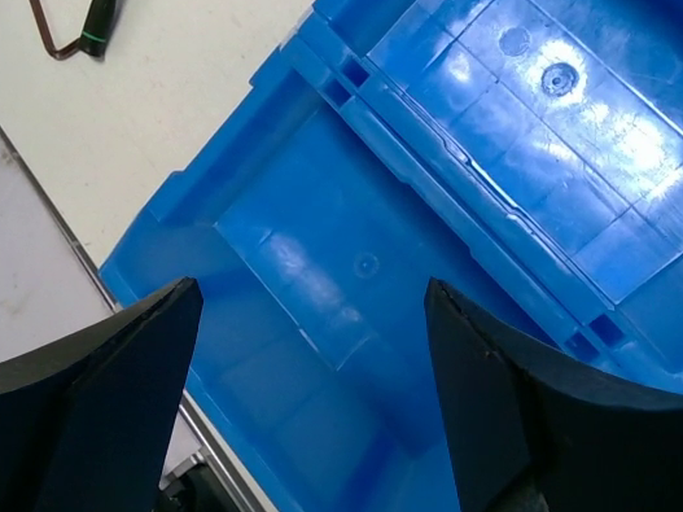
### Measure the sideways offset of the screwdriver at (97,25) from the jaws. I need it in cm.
Probably 16.7 centimetres left.

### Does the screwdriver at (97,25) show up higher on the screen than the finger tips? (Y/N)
Y.

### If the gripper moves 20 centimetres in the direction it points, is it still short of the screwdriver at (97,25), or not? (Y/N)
Y.

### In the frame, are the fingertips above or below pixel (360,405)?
The fingertips appear above pixel (360,405) in the frame.

